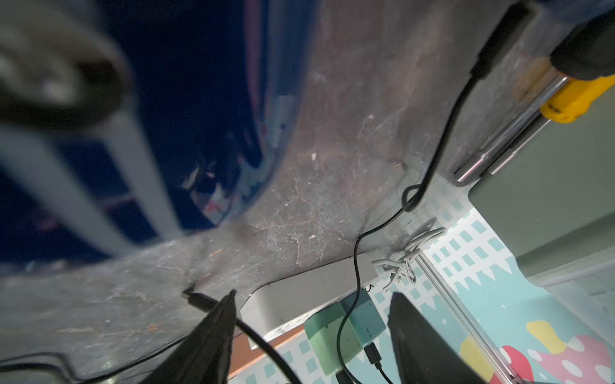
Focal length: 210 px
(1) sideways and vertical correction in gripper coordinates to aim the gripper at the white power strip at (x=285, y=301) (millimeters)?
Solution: Left: 20 millimeters / down: 68 millimeters.
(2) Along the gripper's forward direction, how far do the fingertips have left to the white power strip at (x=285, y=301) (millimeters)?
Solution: 53 millimeters.
